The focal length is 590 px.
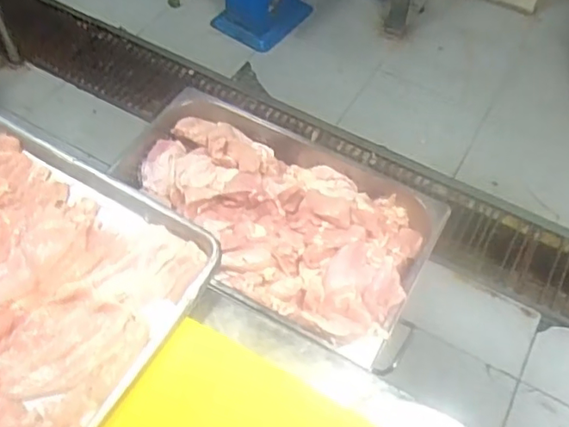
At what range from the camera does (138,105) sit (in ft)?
6.538

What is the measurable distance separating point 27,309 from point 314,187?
0.538m

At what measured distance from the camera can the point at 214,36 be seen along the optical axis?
2232 millimetres

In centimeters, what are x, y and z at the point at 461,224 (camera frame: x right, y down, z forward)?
(54.5, 3.3, 182.1)

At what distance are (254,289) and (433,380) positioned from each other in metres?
0.724

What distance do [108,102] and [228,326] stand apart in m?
1.543

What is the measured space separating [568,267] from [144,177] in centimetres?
125.7

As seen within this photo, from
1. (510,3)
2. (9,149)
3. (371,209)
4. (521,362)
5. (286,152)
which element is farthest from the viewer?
(510,3)

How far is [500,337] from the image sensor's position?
4.903 feet

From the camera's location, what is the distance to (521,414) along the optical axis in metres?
1.382

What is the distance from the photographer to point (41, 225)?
0.660 metres

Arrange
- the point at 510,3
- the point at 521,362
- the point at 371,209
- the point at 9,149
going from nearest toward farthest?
the point at 9,149 → the point at 371,209 → the point at 521,362 → the point at 510,3

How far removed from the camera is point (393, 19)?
2.218m

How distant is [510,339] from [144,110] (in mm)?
1327

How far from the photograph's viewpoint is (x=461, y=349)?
4.818 ft

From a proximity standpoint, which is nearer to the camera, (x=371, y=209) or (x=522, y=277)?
(x=371, y=209)

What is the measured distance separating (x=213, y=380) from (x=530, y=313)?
122.3 cm

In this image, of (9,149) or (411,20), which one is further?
(411,20)

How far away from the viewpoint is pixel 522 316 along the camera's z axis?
5.021 feet

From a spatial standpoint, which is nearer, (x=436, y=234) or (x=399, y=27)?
(x=436, y=234)

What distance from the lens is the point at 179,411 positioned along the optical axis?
521mm

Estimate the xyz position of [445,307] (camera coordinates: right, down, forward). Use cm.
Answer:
(41.4, 24.3, 152.4)

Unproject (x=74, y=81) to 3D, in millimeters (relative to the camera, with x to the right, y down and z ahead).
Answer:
(-737, -463, 2076)
